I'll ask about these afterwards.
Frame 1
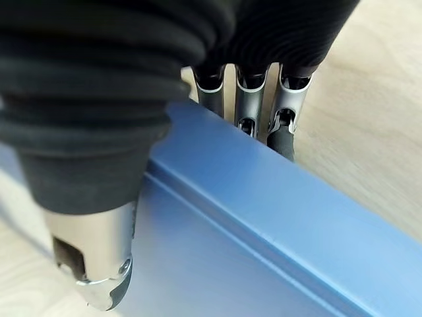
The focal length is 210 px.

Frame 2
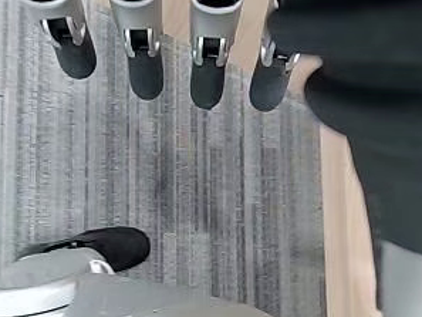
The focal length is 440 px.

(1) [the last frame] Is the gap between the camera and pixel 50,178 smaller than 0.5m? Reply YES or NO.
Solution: NO
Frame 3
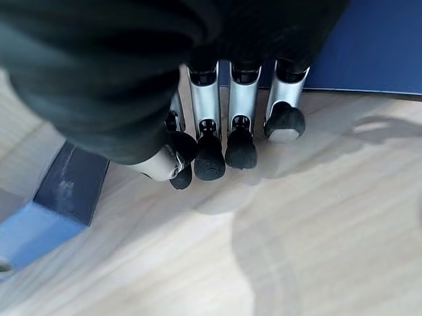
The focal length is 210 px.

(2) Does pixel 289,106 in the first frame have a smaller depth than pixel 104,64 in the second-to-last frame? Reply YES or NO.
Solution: YES
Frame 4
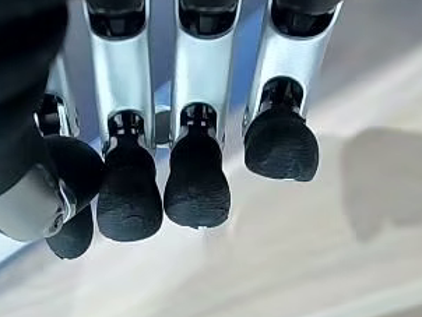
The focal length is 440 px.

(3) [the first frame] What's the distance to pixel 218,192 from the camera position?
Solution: 0.087m
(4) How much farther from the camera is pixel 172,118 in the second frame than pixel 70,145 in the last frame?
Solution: 0.565m
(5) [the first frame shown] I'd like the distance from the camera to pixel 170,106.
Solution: 0.100m
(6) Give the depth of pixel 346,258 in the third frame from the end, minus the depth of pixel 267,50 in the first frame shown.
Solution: 0.620m
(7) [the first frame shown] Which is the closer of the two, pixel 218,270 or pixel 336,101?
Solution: pixel 218,270
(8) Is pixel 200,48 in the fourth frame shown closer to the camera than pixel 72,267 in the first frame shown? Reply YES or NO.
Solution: NO
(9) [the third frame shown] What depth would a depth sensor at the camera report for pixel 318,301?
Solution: 0.102m
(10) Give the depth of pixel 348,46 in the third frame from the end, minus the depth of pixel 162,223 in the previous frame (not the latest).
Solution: -0.113m
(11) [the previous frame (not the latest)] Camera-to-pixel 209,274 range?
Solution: 0.137m
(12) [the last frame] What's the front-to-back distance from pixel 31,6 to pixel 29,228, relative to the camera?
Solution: 0.038m
